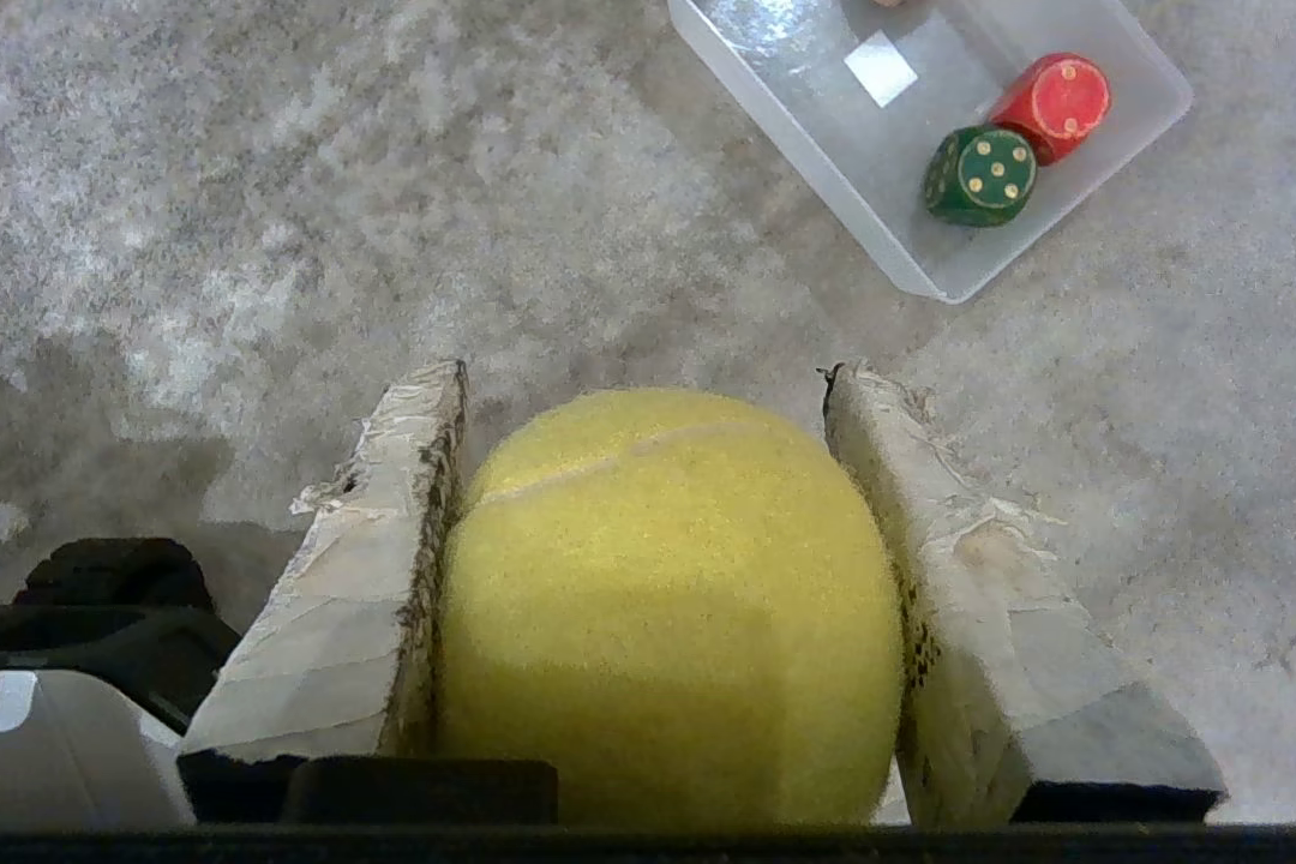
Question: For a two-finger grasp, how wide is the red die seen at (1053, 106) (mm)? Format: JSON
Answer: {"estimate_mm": 53}

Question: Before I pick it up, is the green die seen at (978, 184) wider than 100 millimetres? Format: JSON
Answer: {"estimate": false}

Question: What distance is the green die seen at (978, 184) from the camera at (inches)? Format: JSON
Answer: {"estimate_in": 18.0}

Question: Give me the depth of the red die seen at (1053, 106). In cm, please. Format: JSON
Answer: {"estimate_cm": 45.1}

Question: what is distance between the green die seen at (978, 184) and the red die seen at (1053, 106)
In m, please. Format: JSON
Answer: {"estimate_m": 0.061}

